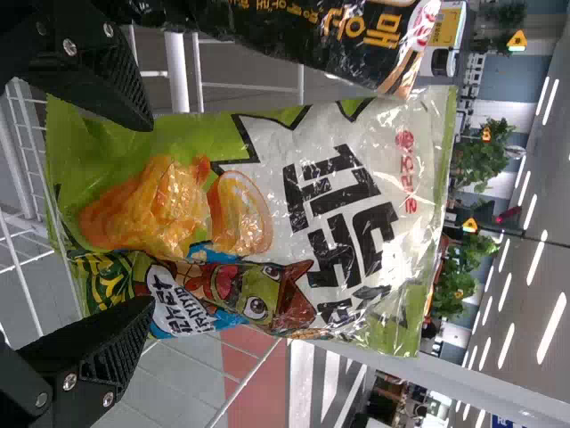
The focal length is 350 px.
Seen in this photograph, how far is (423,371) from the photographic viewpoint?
0.748 ft

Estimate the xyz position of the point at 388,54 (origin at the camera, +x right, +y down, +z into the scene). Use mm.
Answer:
(48, -76, 169)

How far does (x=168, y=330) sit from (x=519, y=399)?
0.218 meters

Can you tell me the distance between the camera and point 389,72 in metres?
0.176

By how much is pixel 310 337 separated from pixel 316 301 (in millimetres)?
33

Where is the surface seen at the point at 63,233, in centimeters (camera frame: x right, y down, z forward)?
(-12.0, 1.1, 18.5)

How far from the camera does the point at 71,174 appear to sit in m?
0.180

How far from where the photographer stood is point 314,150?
0.594 ft

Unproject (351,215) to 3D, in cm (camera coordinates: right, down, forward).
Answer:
(3.2, 0.2, 18.3)

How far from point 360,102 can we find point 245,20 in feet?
0.233

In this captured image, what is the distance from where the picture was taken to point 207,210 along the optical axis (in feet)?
0.591

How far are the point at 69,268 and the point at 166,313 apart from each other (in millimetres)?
65

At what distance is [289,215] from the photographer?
18.2 centimetres

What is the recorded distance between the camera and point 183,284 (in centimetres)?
20.4

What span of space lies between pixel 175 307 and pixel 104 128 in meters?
0.109

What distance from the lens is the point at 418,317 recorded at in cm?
22.5

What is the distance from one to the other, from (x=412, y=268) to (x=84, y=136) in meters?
0.197

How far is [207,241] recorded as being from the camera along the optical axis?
0.604 feet
